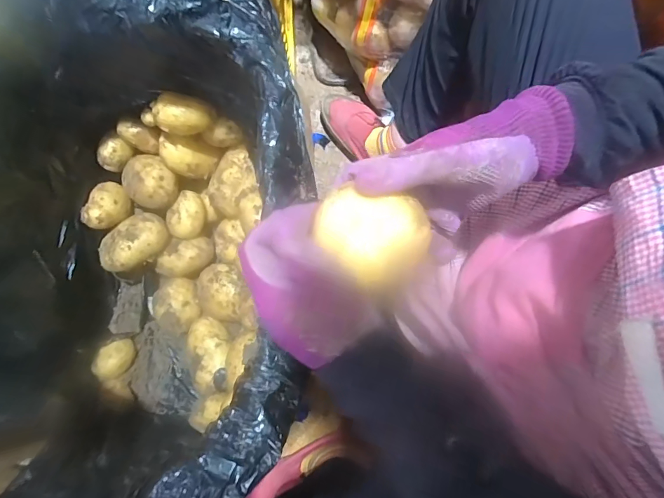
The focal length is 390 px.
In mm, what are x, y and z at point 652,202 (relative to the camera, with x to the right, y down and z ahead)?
(182, -26, 222)

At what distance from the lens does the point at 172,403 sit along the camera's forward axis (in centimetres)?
64.2

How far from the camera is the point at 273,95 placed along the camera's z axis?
37.5 cm

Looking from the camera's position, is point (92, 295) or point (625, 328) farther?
point (92, 295)

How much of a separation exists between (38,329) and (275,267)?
414 mm

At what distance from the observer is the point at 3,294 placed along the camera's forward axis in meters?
0.451

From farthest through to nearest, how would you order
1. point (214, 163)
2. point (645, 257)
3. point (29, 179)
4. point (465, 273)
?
point (214, 163), point (29, 179), point (465, 273), point (645, 257)

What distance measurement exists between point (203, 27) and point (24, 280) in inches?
14.70

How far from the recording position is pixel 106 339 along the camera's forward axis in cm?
63.7

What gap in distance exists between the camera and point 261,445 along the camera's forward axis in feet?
1.004

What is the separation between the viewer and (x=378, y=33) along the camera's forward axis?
2.053 feet

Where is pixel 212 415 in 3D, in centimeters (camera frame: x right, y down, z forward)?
(-16.6, 23.0, 54.2)

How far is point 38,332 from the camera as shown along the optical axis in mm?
476

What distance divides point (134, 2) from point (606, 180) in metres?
0.449

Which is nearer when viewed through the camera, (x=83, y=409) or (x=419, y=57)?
(x=419, y=57)

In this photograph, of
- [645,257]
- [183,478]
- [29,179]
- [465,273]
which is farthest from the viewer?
[29,179]

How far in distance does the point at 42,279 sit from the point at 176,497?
14.80 inches

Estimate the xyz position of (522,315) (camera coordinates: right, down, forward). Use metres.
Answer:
(0.155, 0.054, 0.320)

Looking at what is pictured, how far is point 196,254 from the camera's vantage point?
642 mm

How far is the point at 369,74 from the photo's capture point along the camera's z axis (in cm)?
70.2

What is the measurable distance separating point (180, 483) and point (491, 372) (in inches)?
10.38

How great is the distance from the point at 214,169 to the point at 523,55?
1.472ft

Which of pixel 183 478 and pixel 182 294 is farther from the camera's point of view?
pixel 182 294
